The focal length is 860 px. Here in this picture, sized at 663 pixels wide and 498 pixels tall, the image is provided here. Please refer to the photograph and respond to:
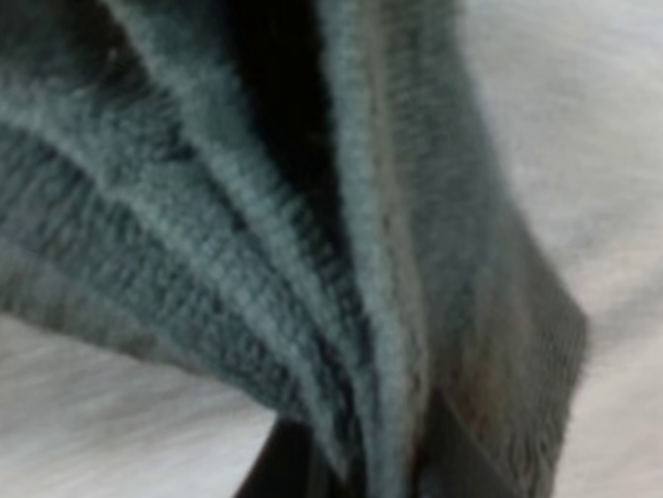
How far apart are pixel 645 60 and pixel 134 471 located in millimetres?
172

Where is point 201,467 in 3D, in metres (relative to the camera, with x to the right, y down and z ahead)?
(-0.032, 0.054, 0.214)

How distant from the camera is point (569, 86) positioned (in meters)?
0.232

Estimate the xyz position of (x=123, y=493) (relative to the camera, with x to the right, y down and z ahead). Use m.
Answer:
(-0.050, 0.058, 0.209)

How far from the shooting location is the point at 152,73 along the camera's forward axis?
0.434 feet

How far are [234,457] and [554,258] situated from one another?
3.62 inches

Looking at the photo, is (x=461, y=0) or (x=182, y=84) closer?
(x=182, y=84)

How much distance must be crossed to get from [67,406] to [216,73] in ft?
0.338

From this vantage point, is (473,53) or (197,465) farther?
(197,465)

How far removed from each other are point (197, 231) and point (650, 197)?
6.33 inches

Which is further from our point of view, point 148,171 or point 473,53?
point 473,53

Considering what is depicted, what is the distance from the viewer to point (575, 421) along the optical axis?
20.4 cm

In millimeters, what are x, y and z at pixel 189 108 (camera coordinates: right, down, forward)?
(-22, -21, 132)

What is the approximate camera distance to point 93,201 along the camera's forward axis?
0.135 m

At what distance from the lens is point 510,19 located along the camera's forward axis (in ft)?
0.732

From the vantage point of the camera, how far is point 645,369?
10.08 inches

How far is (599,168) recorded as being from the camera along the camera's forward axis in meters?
0.239

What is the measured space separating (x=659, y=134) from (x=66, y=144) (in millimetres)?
174

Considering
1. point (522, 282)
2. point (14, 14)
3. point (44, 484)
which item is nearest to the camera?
point (14, 14)

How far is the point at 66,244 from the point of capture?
138 millimetres

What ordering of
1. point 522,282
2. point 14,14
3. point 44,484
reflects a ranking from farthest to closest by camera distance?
point 44,484, point 522,282, point 14,14

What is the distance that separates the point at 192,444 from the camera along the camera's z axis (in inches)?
8.38

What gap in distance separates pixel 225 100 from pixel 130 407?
101 millimetres
